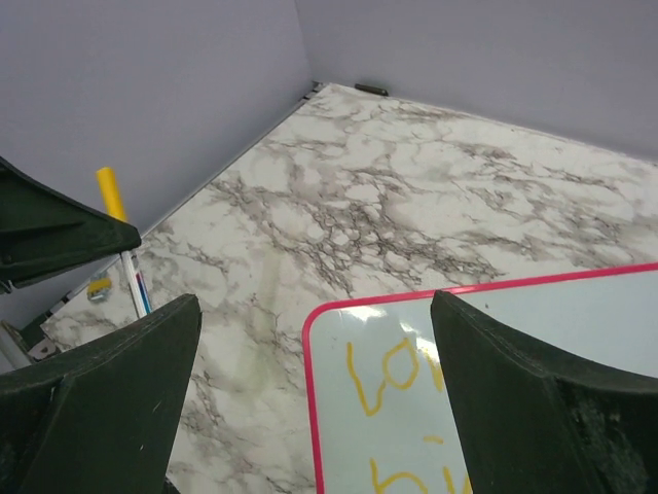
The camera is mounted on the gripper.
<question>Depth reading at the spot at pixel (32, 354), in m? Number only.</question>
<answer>0.576</answer>
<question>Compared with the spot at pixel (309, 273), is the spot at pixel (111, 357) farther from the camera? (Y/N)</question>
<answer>N.</answer>
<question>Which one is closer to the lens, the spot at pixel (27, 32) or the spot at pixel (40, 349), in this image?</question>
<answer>spot at pixel (27, 32)</answer>
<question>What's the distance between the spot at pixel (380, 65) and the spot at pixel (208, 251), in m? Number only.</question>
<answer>0.486</answer>
